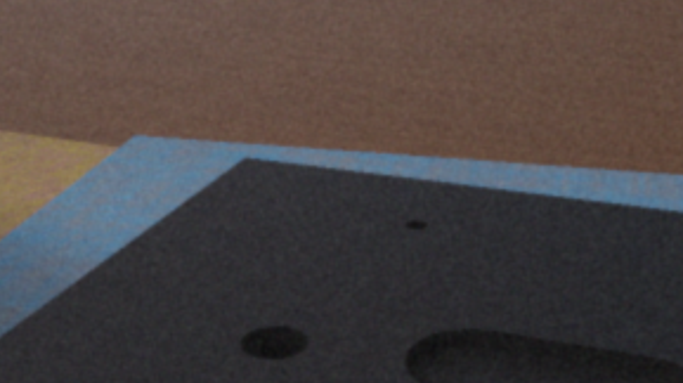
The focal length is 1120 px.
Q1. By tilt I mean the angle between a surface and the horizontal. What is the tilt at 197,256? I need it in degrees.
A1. 0

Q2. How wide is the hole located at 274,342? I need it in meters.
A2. 0.015

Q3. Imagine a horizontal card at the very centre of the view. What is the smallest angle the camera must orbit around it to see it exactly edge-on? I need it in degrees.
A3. 21

